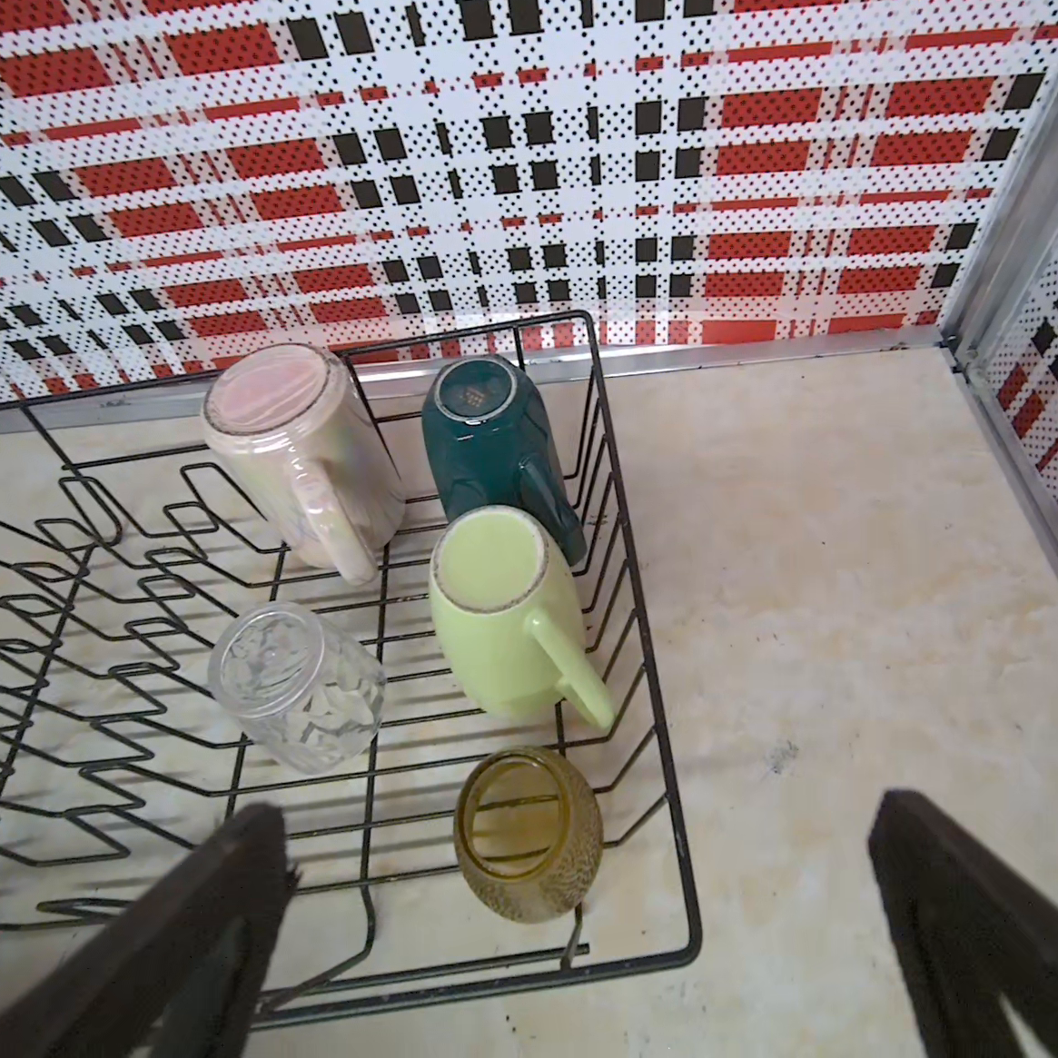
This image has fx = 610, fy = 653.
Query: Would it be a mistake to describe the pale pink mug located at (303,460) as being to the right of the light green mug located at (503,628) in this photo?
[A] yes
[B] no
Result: A
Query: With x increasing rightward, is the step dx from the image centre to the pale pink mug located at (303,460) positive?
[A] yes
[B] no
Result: B
